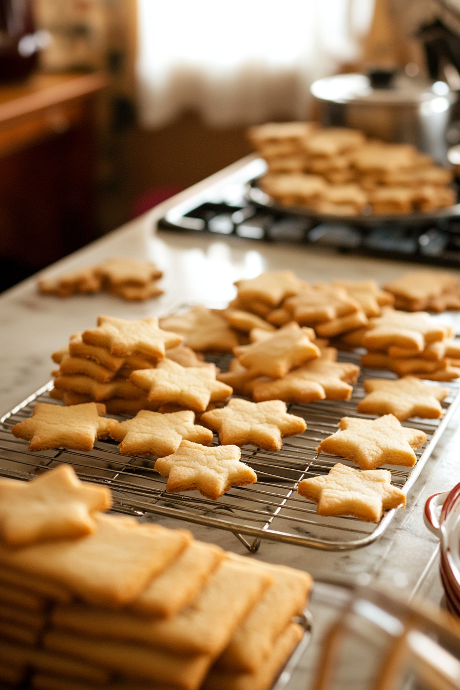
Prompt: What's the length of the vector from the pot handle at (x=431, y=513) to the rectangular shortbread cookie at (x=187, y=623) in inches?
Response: Between the pot handle at (x=431, y=513) and the rectangular shortbread cookie at (x=187, y=623), the distance is 7.6 inches.

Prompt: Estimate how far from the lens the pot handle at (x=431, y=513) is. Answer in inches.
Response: In camera coordinates, the pot handle at (x=431, y=513) has a depth of 27.3 inches.

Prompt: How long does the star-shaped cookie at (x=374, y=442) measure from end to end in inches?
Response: Measured along its longest side, the star-shaped cookie at (x=374, y=442) is about 2.7 inches.

